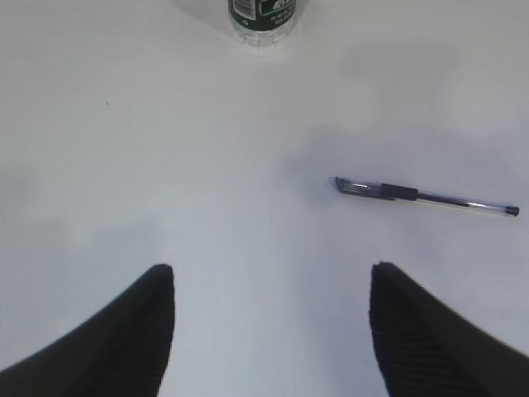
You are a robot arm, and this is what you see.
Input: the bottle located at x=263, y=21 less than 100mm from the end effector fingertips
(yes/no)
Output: No
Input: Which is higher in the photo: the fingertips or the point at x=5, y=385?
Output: In the photo, the fingertips appear higher than the point at x=5, y=385.
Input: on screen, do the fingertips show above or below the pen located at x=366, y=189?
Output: The fingertips appear below the pen located at x=366, y=189 in the picture.
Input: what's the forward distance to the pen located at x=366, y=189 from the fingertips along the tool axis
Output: 215mm more.
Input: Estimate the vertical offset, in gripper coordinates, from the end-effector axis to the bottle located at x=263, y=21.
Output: It's 78mm up.
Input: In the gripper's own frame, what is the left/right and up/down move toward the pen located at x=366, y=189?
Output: You'd move 81mm to the right and 53mm down.
